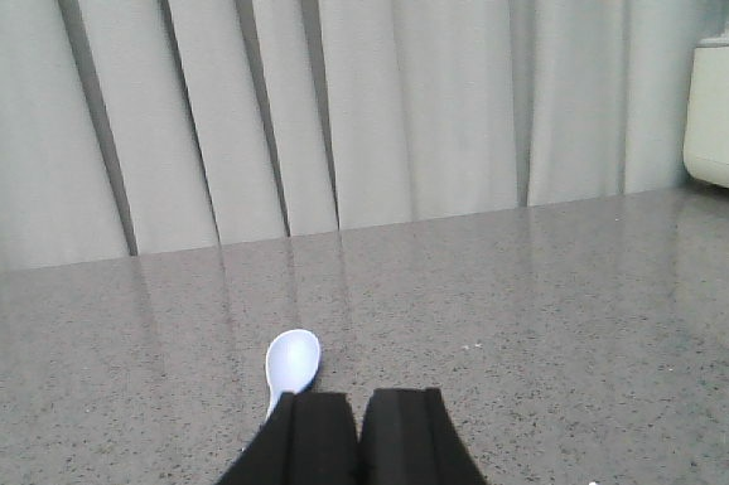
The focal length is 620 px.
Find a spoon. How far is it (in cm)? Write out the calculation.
Location: (293, 353)
Endpoints: (266, 373), (315, 374)
Apparent size = sqrt((315 - 266)^2 + (374 - 373)^2) = 49 px
True size ≈ 3.2 cm
Distance from the camera = focal length * true size / apparent size = 620 * 3.2 / 49 = 40.5 cm
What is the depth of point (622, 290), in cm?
50.5
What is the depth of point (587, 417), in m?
0.348
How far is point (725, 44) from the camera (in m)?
0.658
